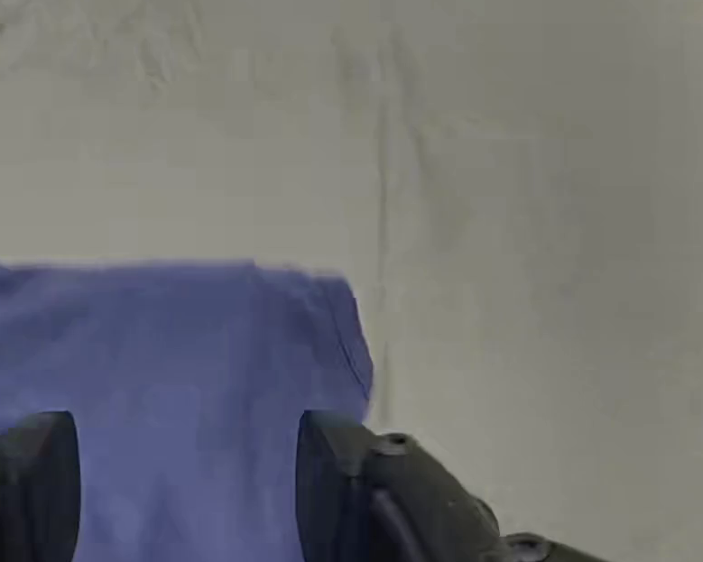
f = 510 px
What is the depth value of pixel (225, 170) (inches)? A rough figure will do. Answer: 14 inches
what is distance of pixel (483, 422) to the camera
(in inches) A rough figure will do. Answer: 11 inches
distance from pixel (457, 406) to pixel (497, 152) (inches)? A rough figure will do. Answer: 8 inches
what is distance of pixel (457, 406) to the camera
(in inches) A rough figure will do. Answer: 11 inches
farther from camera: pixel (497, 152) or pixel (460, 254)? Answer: pixel (497, 152)
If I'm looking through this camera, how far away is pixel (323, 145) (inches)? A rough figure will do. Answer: 15 inches
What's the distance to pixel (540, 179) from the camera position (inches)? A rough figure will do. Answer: 15 inches
